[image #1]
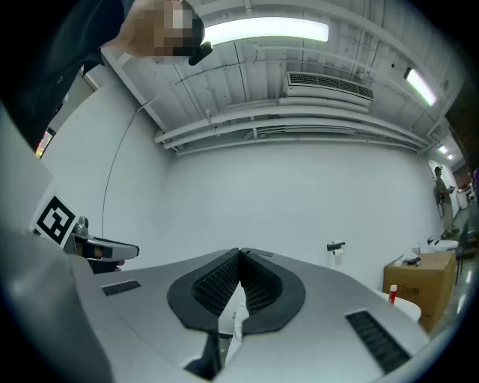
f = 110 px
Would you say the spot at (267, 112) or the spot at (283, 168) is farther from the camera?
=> The spot at (283, 168)
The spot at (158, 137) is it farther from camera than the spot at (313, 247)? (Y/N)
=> Y
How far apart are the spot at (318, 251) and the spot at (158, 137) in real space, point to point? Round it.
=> 8 feet
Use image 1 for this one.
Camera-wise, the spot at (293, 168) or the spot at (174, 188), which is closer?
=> The spot at (293, 168)
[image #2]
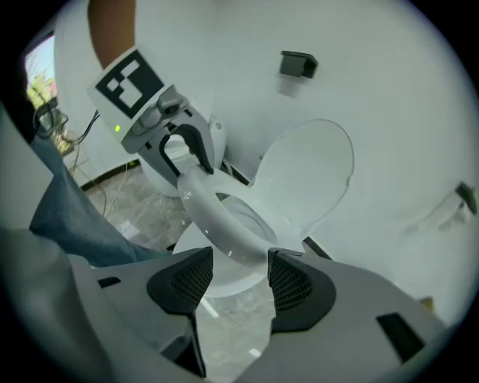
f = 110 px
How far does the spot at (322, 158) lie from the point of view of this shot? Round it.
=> 1 foot
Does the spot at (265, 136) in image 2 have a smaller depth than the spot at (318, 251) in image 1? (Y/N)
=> Y
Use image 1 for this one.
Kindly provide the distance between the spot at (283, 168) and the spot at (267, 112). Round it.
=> 2 feet
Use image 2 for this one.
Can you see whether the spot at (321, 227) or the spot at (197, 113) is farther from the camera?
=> The spot at (321, 227)
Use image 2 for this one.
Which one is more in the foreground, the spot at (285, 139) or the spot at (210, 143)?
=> The spot at (210, 143)
